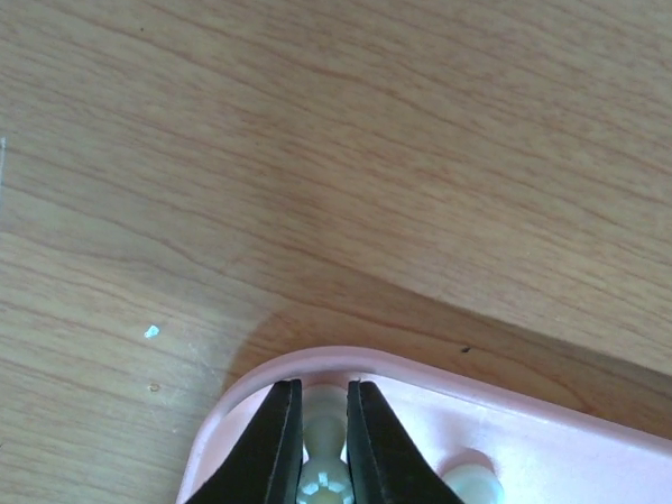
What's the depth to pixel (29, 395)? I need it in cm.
about 10.8 cm
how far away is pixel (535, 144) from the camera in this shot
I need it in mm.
about 91 mm
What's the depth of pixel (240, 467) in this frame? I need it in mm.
about 58 mm
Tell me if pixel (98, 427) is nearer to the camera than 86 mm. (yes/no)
no
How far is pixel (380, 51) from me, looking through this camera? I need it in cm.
about 8.5 cm
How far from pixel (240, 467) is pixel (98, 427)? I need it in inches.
about 2.9 in
